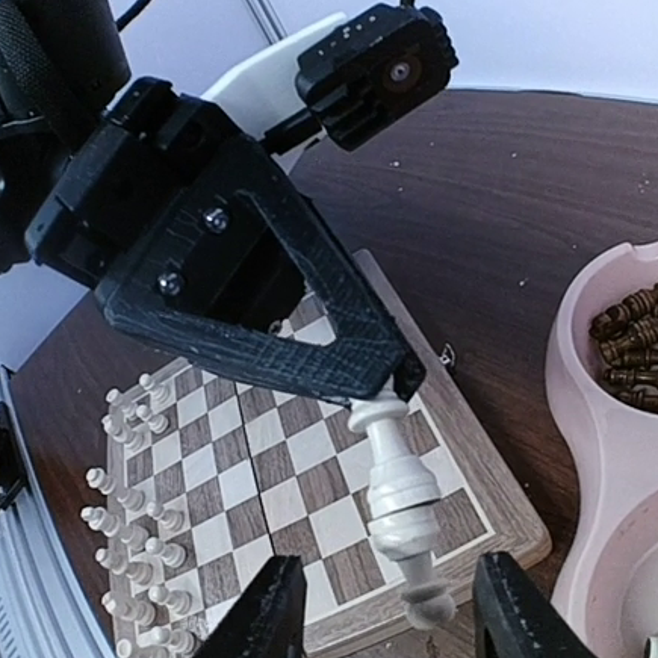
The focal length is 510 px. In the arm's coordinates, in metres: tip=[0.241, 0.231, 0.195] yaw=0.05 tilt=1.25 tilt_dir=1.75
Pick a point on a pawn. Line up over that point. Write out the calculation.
Pawn: at (156, 422)
Where the gripper would land: (408, 591)
Offset right in the picture: about -0.257 m
Offset up in the picture: about 0.184 m
Picture right, in the arm's axes = (cos(yaw), sin(yaw)) = (cos(0.05), sin(0.05)) = (0.999, 0.050)
Picture up, in the arm's axes = (-sin(yaw), cos(yaw)) = (-0.050, 0.999)
Move = offset right * picture right + offset up * picture up = -0.257 * (0.999, 0.050) + 0.184 * (-0.050, 0.999) = (-0.266, 0.171) m
Goal = tip + move = (0.241, 0.231) + (-0.266, 0.171) = (-0.025, 0.402) m
Length of the move = sqrt((-0.266)^2 + 0.171^2) = 0.316 m
Already lined up (within 0.02 m)? 0.316 >= 0.02, so no
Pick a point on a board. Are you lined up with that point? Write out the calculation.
Board: at (263, 468)
Where the gripper would land: (408, 591)
Offset right in the picture: about -0.149 m
Offset up in the picture: about 0.132 m
Picture right, in the arm's axes = (cos(yaw), sin(yaw)) = (cos(0.05), sin(0.05)) = (0.999, 0.050)
Picture up, in the arm's axes = (-sin(yaw), cos(yaw)) = (-0.050, 0.999)
Move = offset right * picture right + offset up * picture up = -0.149 * (0.999, 0.050) + 0.132 * (-0.050, 0.999) = (-0.155, 0.124) m
Goal = tip + move = (0.241, 0.231) + (-0.155, 0.124) = (0.086, 0.355) m
Length of the move = sqrt((-0.155)^2 + 0.124^2) = 0.198 m
Lined up (within 0.02 m)? 0.198 >= 0.02, so no
